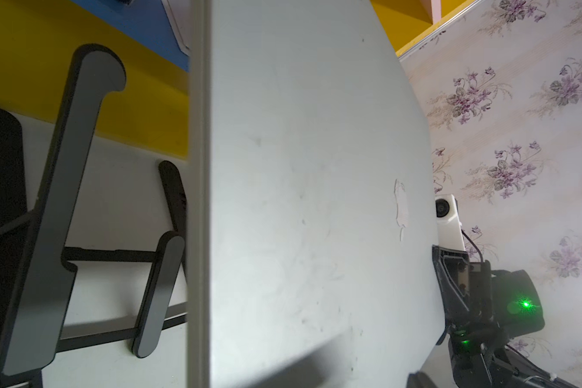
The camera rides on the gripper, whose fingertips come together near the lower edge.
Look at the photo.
**Where is the lid at (x=310, y=190) relative to my fingertips, in my own frame?
(A) left: 0.005 metres, down: 0.056 metres and forward: 0.019 metres (B) left: 0.005 metres, up: 0.056 metres and forward: 0.019 metres**
(B)

